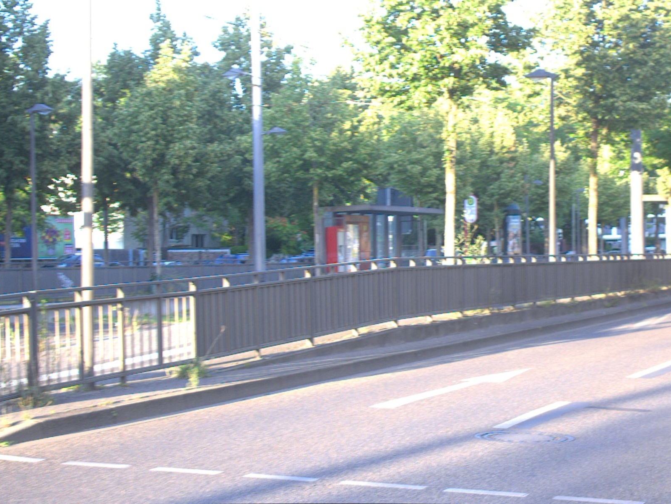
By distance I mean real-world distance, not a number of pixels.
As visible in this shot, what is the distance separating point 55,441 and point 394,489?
3.23 meters

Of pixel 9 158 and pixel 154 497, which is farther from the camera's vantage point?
pixel 9 158

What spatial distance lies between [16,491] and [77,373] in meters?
6.27

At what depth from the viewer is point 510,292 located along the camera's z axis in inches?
960

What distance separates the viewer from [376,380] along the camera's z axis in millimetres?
16535

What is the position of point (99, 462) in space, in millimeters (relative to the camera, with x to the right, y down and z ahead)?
(-1688, 1492, 10257)

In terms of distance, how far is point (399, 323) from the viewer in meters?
19.8

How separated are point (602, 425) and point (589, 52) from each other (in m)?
20.2

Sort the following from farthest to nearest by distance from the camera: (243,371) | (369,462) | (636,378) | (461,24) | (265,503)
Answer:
(461,24), (636,378), (243,371), (369,462), (265,503)

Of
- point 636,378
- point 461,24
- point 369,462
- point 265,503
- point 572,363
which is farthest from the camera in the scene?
point 461,24

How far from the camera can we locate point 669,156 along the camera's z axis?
4099 cm

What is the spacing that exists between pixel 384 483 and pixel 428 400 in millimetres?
5005

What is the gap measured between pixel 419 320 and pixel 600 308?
10.1m

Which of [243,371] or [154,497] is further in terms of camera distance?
[243,371]

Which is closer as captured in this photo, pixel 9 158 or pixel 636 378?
pixel 636 378

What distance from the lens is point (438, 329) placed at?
2068 cm

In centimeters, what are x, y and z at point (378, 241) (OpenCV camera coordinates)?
(155, -37, 5115)

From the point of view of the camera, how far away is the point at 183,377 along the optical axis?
14.5 metres

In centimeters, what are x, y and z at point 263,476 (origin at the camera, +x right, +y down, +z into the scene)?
(-49, 152, 978)

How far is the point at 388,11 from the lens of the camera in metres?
22.9

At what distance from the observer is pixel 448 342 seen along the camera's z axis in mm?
20706

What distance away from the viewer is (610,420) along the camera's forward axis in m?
12.8

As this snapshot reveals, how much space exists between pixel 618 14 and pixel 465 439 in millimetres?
22242
